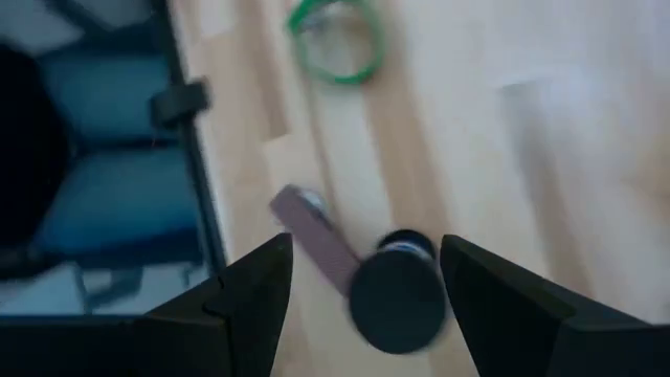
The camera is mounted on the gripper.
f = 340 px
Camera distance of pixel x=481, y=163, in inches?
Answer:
Depth: 9.2 inches.
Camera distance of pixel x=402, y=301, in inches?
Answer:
Depth: 5.7 inches.
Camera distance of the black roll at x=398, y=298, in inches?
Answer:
Depth: 5.7 inches.
